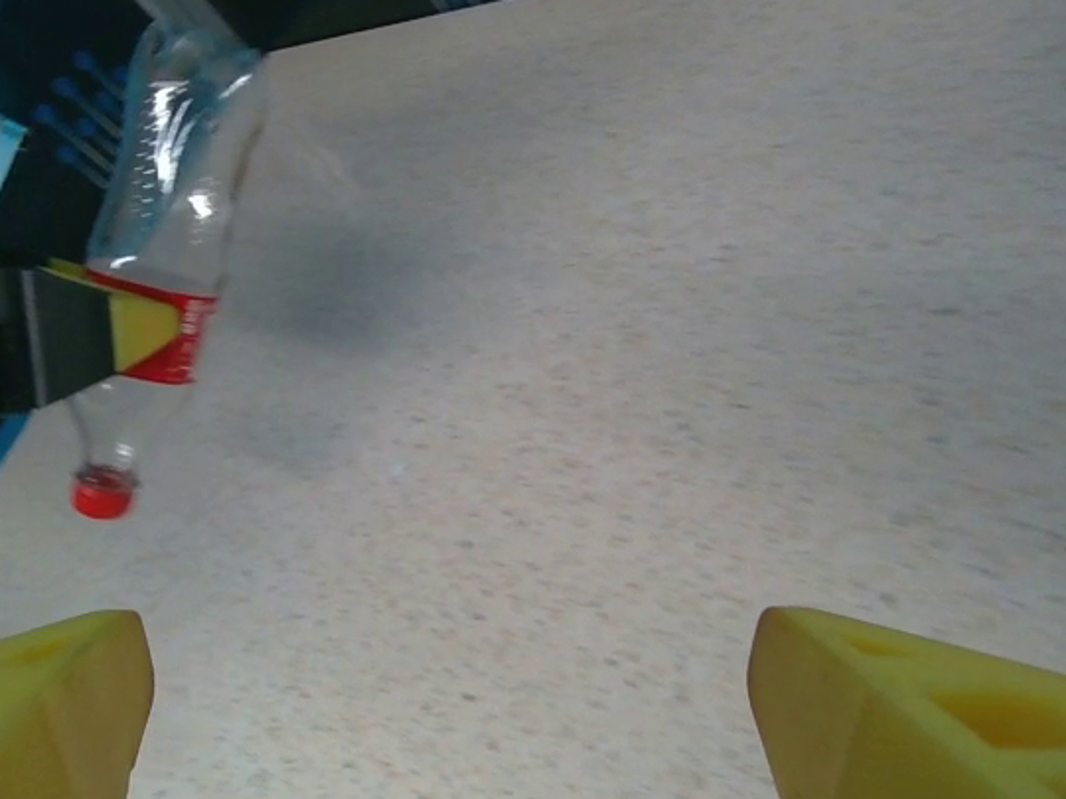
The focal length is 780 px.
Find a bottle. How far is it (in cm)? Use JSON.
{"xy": [194, 83], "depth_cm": 34.4}
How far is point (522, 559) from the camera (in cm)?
37.7
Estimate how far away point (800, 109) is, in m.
0.428
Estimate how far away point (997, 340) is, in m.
0.313
